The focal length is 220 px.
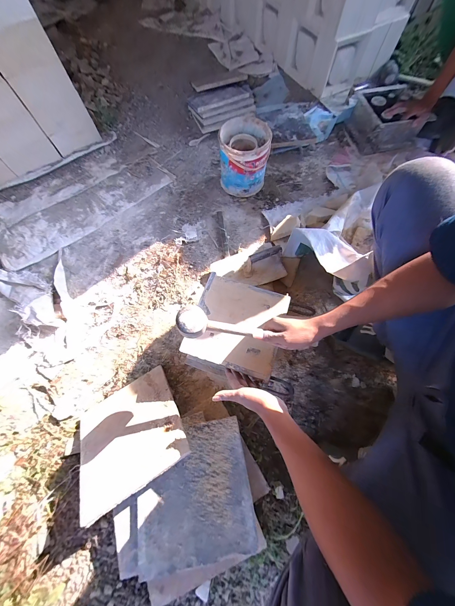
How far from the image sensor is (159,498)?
1.597ft

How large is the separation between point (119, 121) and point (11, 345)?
1.078 m

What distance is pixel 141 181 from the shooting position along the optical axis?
3.131 ft

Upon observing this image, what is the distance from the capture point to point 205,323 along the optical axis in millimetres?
439

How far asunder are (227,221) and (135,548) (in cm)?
93.0

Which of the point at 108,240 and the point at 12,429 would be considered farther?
the point at 108,240

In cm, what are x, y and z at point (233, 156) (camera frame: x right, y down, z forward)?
(2.1, -48.5, 73.5)

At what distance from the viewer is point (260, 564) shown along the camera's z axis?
48.7cm

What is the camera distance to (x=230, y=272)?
0.748 m

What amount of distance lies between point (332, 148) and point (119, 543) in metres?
1.516

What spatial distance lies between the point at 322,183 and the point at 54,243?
1096mm

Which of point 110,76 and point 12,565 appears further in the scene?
point 110,76

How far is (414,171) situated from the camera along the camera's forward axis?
37.4 centimetres

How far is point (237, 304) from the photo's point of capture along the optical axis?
59.3cm

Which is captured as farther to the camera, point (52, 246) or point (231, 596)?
point (52, 246)

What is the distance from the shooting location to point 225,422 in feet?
1.778

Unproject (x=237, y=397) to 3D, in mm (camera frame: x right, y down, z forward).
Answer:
(20, 183, 432)

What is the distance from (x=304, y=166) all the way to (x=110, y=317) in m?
0.986

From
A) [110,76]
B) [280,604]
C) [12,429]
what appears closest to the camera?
[280,604]

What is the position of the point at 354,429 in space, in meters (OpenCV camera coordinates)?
(0.331, 0.330, 0.582)

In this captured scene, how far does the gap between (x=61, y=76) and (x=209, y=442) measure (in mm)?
1305

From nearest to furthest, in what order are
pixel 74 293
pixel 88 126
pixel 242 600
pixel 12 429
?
pixel 242 600 → pixel 12 429 → pixel 74 293 → pixel 88 126

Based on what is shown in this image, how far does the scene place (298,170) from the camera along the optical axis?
3.185 ft
